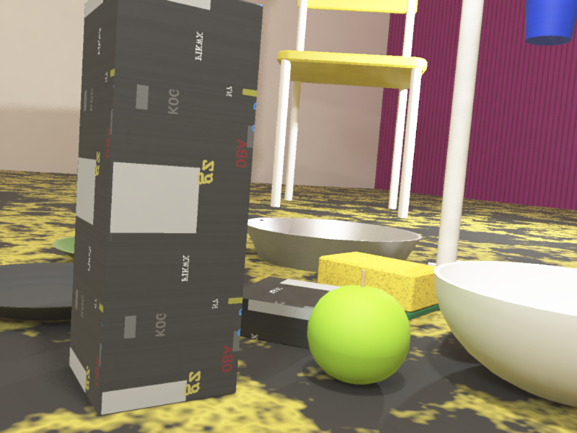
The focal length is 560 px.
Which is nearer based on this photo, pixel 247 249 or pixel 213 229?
pixel 213 229

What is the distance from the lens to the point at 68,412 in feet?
0.875

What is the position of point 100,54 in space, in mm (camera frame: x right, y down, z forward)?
(-91, -79, 273)

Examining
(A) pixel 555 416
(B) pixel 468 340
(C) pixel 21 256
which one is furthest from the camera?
(C) pixel 21 256

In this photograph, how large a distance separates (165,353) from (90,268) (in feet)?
0.188

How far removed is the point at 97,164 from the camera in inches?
10.77

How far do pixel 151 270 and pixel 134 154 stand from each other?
56 mm

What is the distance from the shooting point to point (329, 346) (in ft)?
1.022

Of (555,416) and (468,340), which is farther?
(468,340)

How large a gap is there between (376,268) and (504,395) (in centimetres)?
18.9

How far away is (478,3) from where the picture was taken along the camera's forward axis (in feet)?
1.871

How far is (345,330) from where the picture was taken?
0.308 m

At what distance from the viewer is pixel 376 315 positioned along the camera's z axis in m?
0.310

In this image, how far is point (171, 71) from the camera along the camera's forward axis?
0.263 metres

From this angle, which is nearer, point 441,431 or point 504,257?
point 441,431

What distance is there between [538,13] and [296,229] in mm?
436

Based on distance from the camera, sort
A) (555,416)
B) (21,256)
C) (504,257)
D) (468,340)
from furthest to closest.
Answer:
(504,257) > (21,256) > (468,340) > (555,416)

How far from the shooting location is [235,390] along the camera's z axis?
302 millimetres

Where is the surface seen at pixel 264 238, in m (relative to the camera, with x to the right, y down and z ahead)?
(-0.030, 0.027, 0.691)

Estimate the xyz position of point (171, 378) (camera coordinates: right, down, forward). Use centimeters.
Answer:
(-5.9, 8.1, 28.2)

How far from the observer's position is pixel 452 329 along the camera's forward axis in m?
0.351

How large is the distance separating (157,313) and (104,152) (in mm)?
81

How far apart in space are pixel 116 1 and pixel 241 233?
0.125 metres
